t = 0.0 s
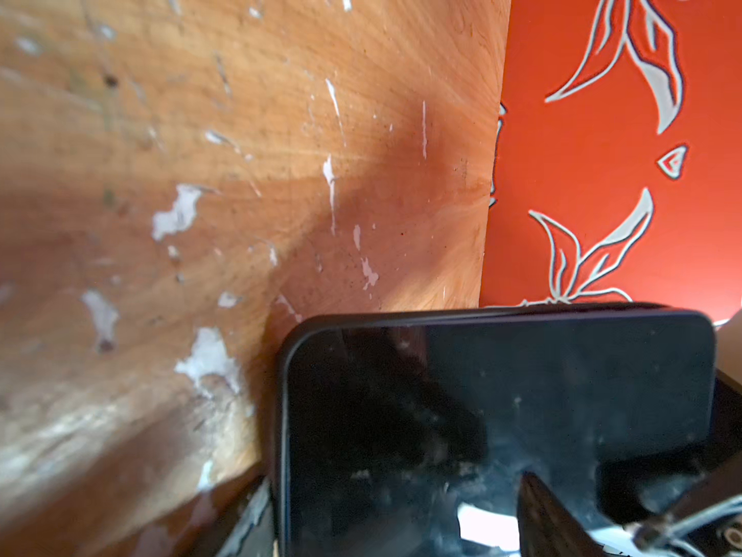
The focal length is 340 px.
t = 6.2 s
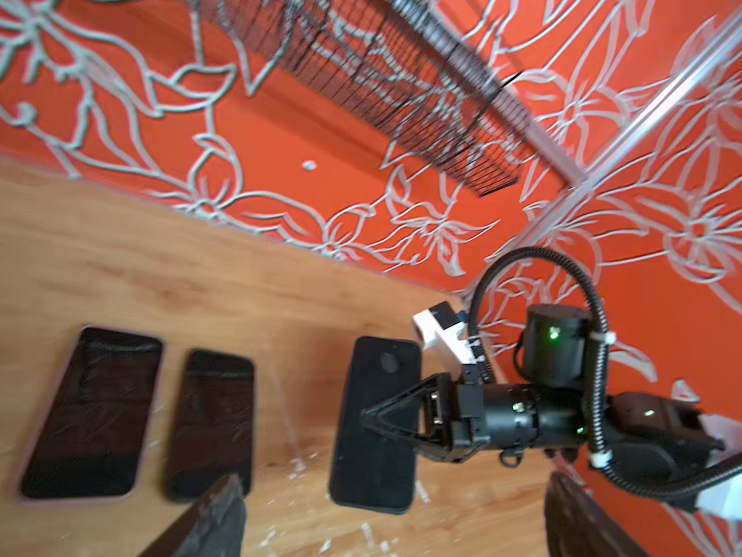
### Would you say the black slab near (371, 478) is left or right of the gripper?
Left.

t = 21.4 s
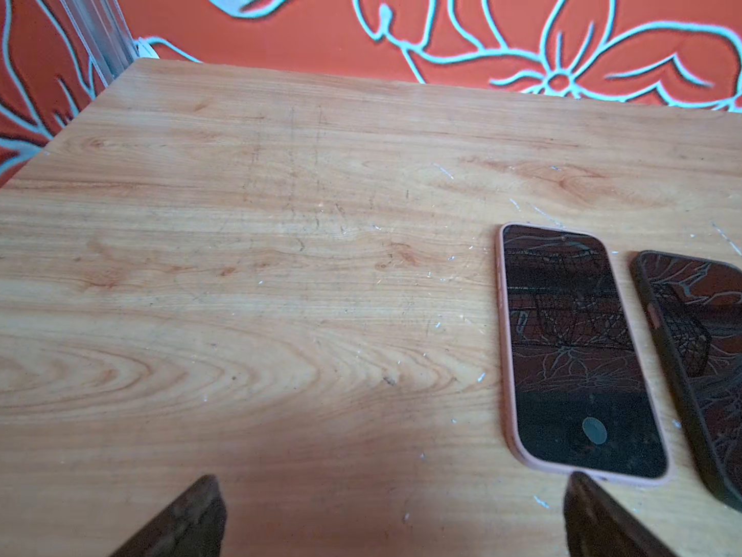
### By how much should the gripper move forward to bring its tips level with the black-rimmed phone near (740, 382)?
3.2 in.

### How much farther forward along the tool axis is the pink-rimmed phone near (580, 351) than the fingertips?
3.6 in.

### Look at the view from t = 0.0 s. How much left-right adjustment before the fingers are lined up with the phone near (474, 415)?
Right 1.0 in.

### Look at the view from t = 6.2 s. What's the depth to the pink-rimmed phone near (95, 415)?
11.4 in.

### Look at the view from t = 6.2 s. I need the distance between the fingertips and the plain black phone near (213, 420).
12.3 in.

